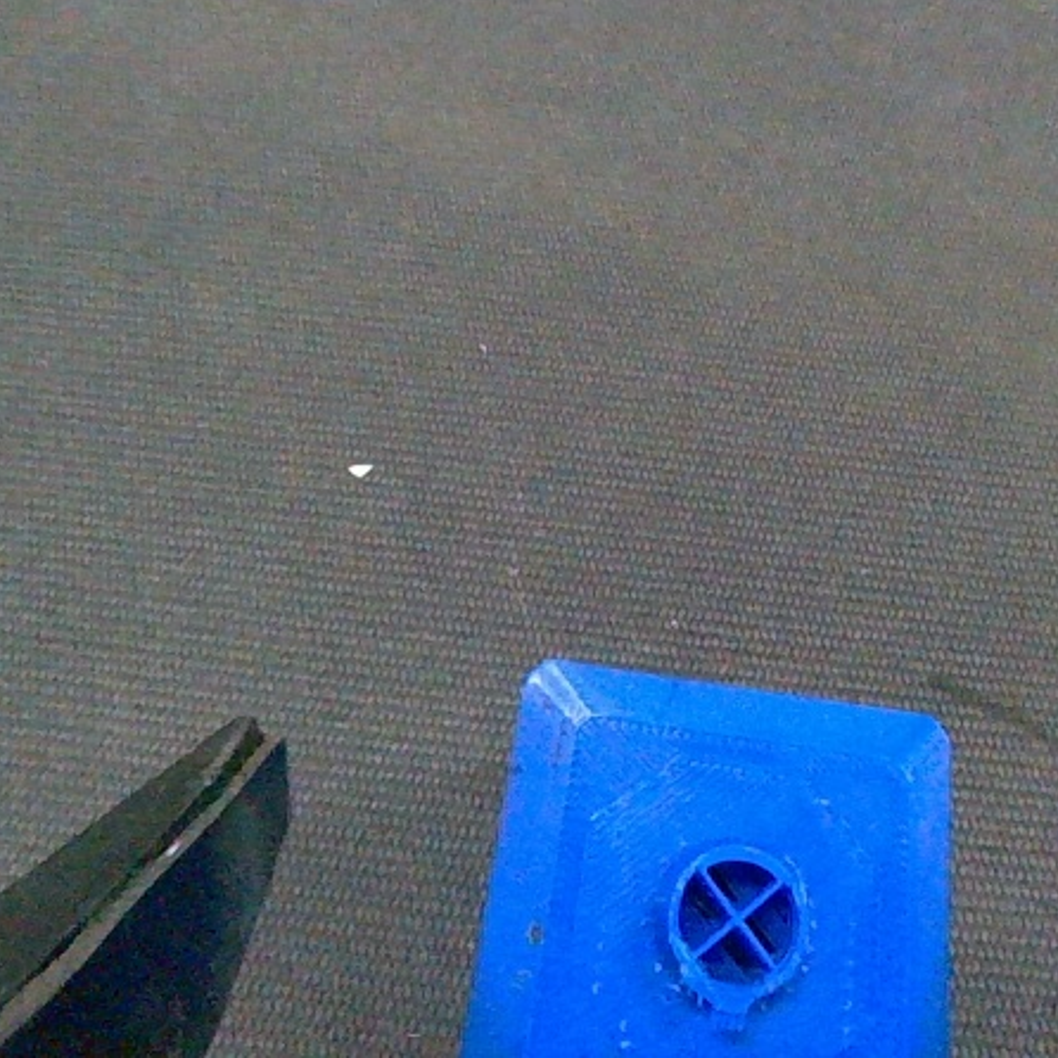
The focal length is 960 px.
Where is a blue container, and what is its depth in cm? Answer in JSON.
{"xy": [717, 886], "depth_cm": 8.5}
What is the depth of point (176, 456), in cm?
17.8
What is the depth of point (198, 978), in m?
0.082
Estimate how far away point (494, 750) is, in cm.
16.2
